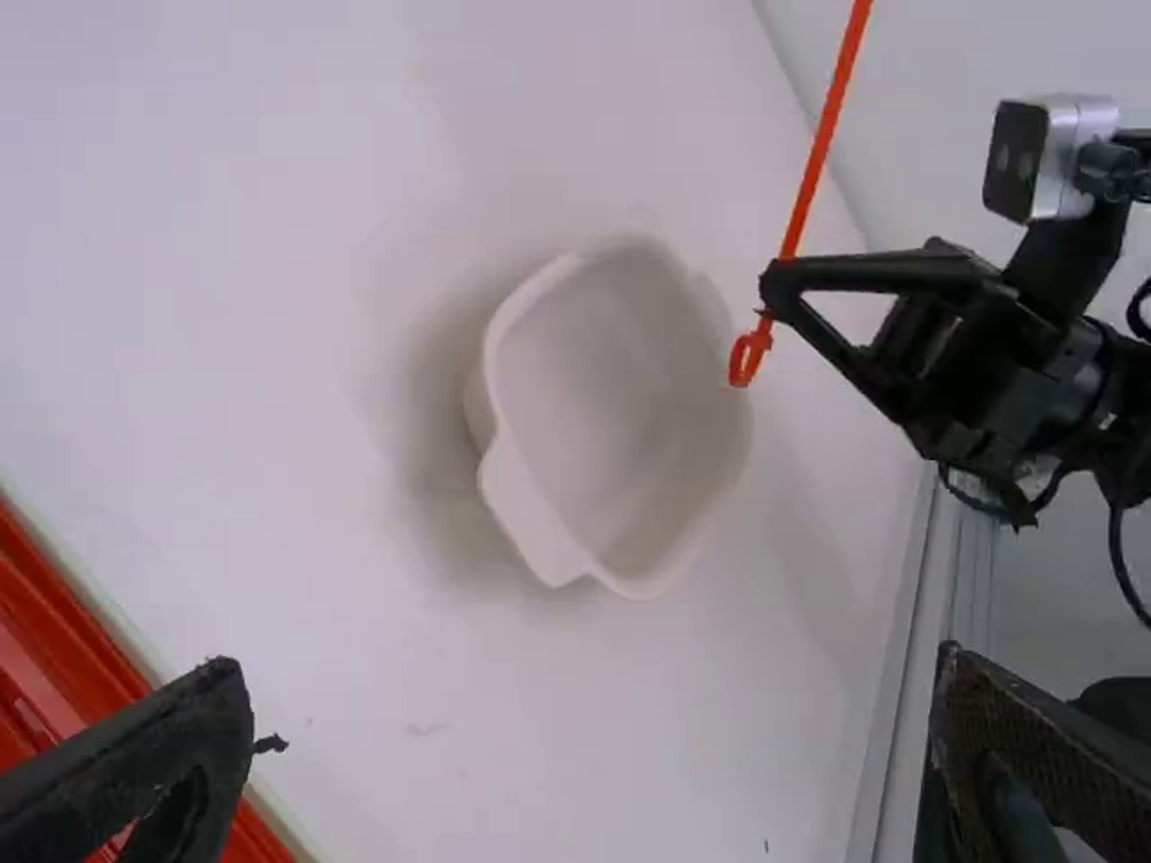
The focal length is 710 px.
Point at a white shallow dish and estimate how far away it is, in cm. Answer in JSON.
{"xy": [608, 423], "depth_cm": 37.3}
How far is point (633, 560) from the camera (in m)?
0.321
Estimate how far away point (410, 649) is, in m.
0.252
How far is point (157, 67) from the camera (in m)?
0.242
